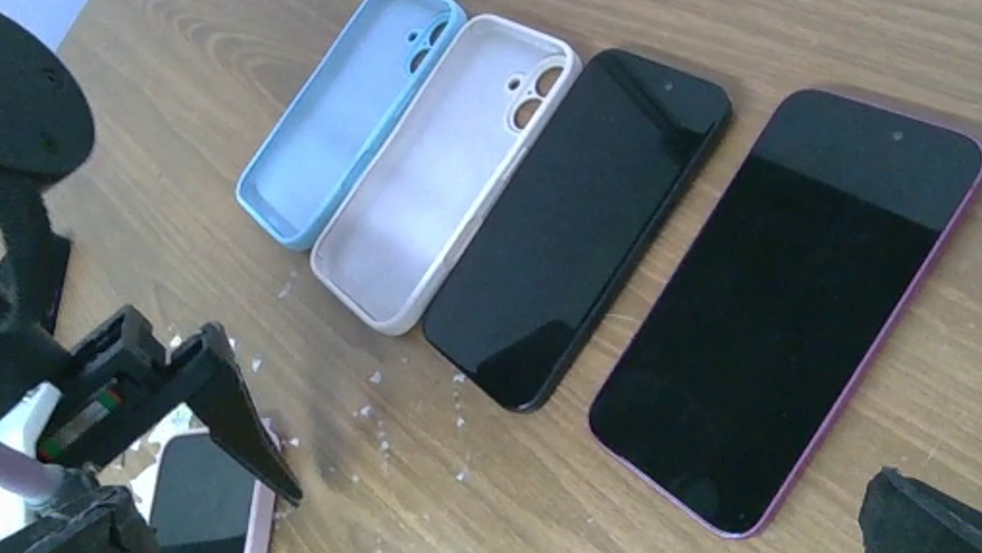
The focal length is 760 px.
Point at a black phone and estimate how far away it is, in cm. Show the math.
Position in the image: (638, 124)
Opposite edges: (472, 376), (673, 68)
Size in the image = sqrt((673 - 472)^2 + (376 - 68)^2) = 368 px
True size: about 14.5 cm
Depth = focal length * true size / size in the image = 760 * 14.5 / 368 = 29.9 cm
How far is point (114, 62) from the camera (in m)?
0.58
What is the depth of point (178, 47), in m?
0.54
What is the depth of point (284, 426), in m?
0.35
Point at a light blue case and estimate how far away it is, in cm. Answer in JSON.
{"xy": [351, 105], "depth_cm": 40.4}
